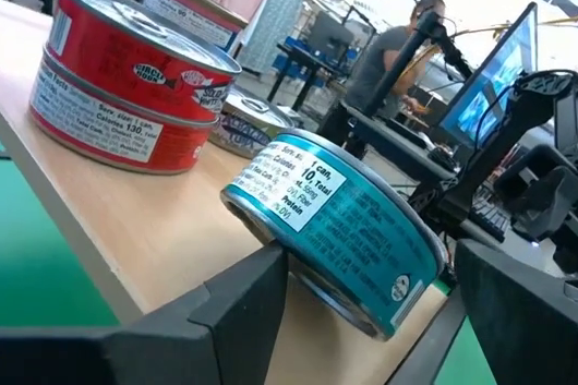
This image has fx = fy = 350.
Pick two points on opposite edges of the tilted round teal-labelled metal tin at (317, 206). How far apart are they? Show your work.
True span ≈ 7.1 cm
Edges: (259, 151), (417, 300)
Span in the image = √((417 - 259)² + (300 - 151)²) = 217 px
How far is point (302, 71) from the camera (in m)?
4.961
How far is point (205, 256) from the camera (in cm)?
15.2
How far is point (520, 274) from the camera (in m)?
0.079
